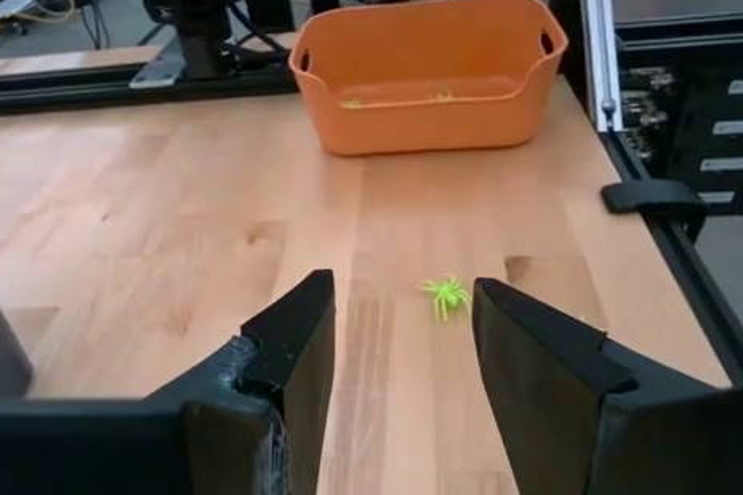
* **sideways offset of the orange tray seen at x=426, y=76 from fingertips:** 2.4 inches to the right
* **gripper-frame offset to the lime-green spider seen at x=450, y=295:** 1.9 inches to the right, 3.6 inches down, 6.6 inches forward
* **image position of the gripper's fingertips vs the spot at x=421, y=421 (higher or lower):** higher
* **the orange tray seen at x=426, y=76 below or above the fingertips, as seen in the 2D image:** above
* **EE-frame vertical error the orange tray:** 0.3 inches up
